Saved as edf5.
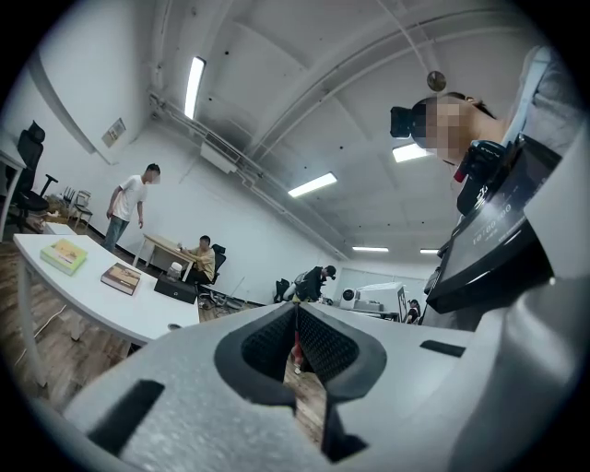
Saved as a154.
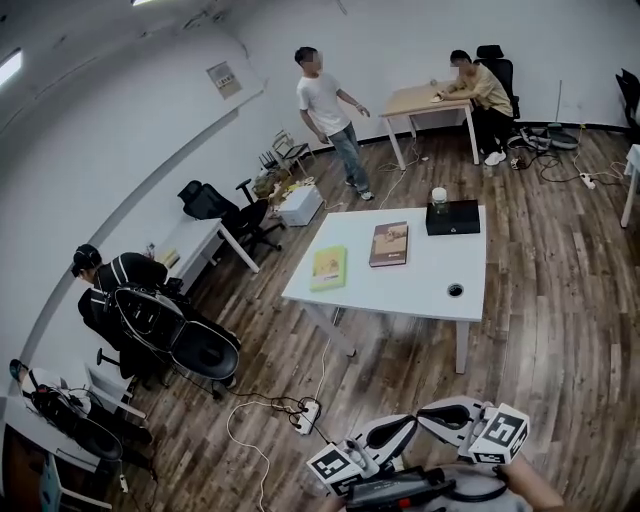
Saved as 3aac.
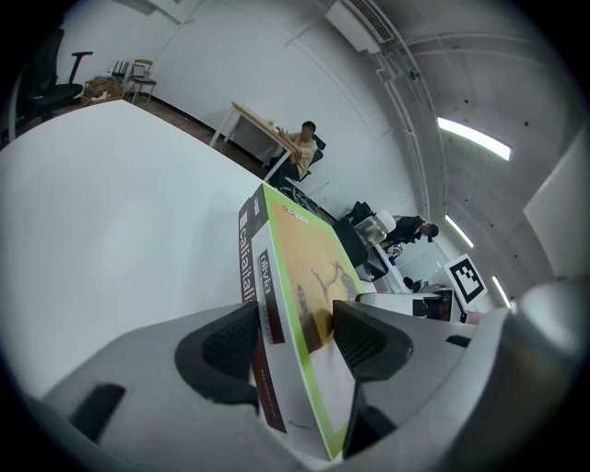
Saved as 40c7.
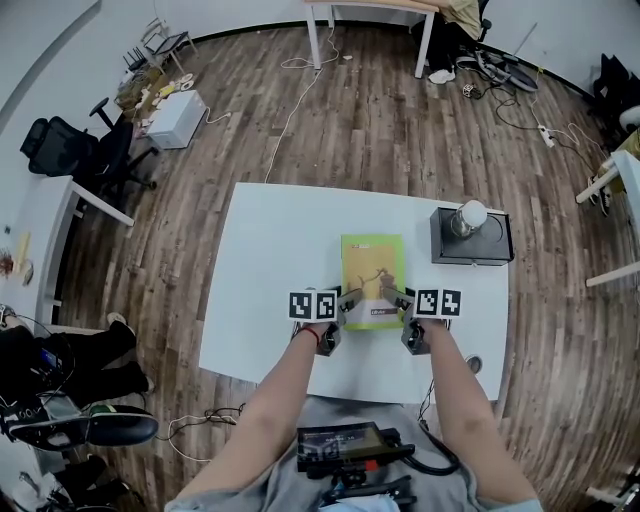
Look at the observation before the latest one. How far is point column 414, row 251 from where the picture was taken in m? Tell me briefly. Close to 4.06m.
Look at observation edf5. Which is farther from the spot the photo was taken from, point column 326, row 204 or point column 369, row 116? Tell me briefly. Point column 326, row 204.
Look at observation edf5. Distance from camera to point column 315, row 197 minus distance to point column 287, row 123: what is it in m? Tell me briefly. It's 2.09m farther away.
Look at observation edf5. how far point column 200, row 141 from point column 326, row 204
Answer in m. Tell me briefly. About 4.10m apart.
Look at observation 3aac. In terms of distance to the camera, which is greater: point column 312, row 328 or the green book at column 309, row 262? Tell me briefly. The green book at column 309, row 262 is the farther one.
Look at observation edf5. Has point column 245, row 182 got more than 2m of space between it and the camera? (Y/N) Y.
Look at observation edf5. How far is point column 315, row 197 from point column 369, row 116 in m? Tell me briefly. I'd say 2.79m.
